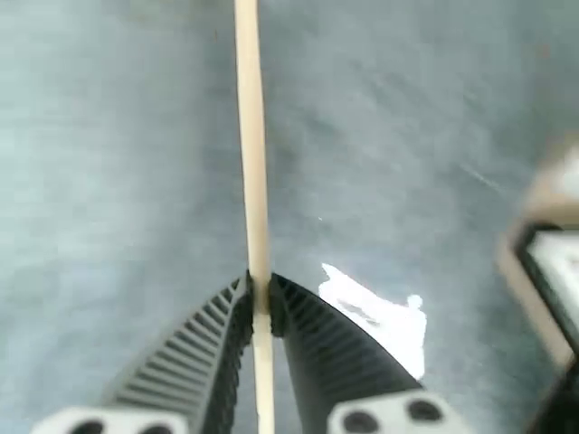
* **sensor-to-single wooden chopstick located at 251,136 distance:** 4.4 in
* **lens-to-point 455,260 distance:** 6.9 in
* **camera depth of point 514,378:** 7.2 in
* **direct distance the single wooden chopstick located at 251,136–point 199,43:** 2.8 in
